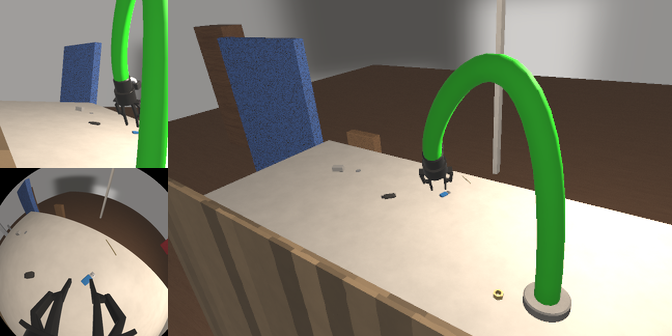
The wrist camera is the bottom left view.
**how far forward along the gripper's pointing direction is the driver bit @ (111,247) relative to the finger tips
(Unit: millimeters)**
Approx. 76 millimeters.

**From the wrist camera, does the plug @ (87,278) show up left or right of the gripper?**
Going by the photo, right.

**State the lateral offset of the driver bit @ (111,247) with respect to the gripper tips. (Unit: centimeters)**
Roughly 9.0 centimeters to the right for the driver bit @ (111,247).

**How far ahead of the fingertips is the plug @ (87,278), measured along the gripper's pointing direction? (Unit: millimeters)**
19 millimeters or so.

